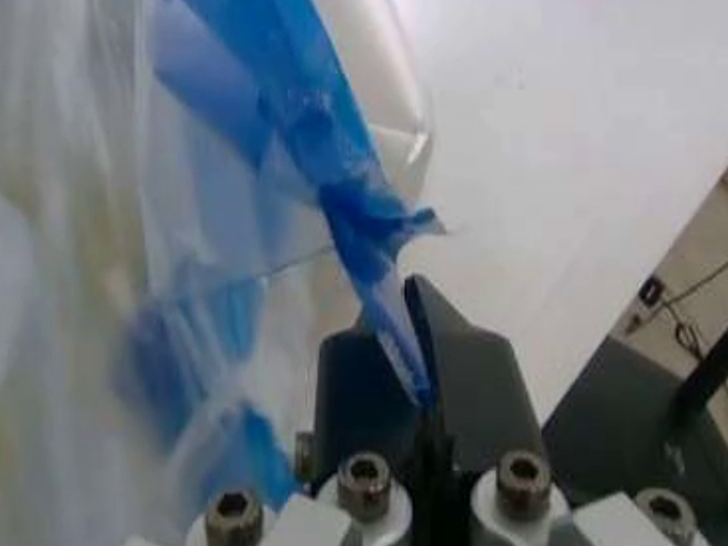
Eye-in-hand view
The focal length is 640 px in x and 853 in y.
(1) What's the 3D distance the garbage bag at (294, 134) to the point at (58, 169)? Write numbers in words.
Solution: Nineteen centimetres
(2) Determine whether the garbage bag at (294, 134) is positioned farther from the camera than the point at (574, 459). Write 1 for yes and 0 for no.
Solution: 0
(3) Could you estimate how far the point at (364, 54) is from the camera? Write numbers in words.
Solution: Thirty-one centimetres
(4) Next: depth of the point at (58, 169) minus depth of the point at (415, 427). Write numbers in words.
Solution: Seventeen centimetres
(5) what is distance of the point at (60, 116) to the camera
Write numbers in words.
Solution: Twenty-six centimetres
